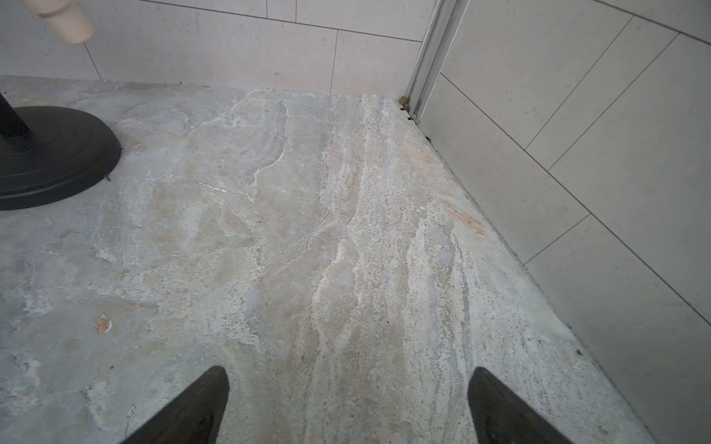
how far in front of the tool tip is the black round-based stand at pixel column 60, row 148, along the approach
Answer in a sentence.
The axial distance from the jaws to the black round-based stand at pixel column 60, row 148 is 159 mm.
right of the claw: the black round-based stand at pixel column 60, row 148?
no
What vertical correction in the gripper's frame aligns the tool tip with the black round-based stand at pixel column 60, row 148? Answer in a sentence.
The up/down offset of the black round-based stand at pixel column 60, row 148 from the tool axis, in the tool frame, is 58 mm up.
